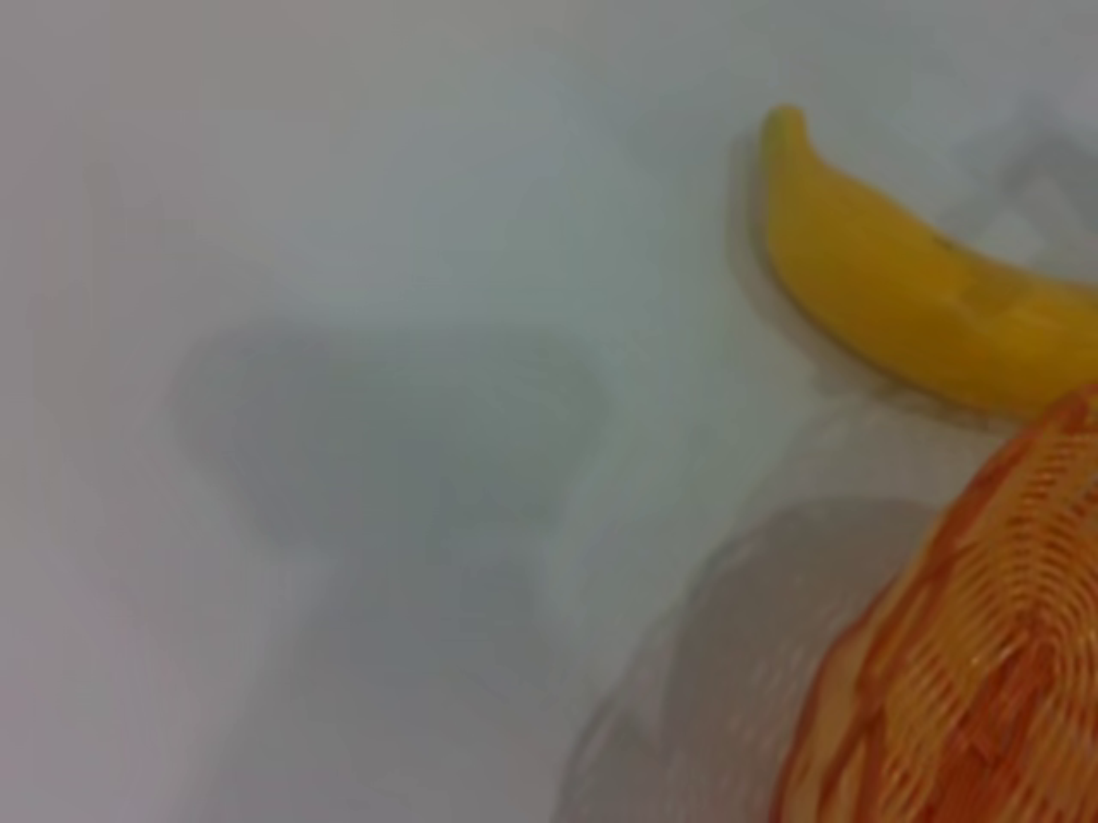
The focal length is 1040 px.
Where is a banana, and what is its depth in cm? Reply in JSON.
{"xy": [910, 300], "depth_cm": 29.2}
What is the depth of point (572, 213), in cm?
31.4
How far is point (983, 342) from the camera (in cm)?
29.2
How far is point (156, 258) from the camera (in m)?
0.273
